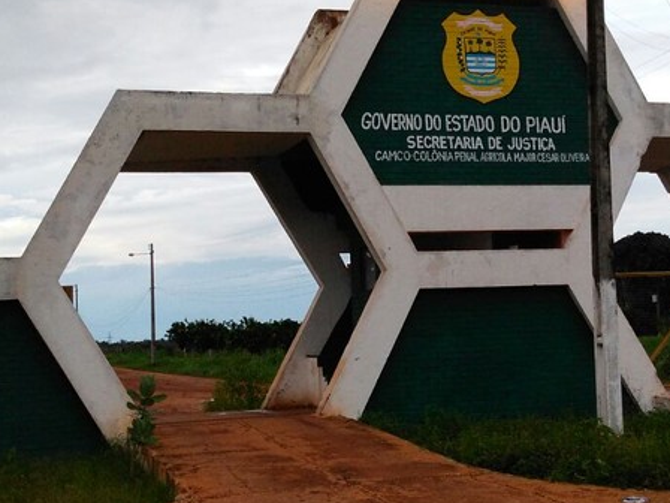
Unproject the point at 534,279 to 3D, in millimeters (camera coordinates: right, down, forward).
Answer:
(2907, 402, 16059)

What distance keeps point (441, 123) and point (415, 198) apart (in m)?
1.21

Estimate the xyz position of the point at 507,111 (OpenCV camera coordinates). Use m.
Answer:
(2.57, -2.08, 16.37)

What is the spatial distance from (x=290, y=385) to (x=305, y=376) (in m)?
0.29

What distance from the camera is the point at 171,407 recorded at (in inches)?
874

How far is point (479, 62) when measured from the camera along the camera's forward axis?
643 inches

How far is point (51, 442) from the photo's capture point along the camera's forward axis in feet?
45.5

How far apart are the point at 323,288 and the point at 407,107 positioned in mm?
4037

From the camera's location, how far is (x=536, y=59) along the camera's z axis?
654 inches

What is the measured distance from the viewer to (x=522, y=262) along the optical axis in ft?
52.6

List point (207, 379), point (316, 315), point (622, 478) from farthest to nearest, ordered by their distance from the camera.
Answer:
point (207, 379) → point (316, 315) → point (622, 478)

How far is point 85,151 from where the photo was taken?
1420 cm

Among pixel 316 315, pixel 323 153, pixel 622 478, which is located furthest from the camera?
pixel 316 315

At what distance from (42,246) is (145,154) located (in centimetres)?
350

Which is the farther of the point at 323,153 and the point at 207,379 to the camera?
the point at 207,379

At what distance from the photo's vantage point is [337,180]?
15.3m

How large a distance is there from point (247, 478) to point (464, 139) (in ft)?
21.9

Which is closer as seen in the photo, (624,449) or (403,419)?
(624,449)

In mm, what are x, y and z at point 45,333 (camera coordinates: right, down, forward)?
(-3595, 1011, 13767)

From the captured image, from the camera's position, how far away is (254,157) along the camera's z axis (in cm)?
1812

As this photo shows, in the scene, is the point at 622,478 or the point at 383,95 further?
the point at 383,95

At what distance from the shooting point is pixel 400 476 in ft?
37.8

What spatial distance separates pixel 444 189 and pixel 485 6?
2916 millimetres
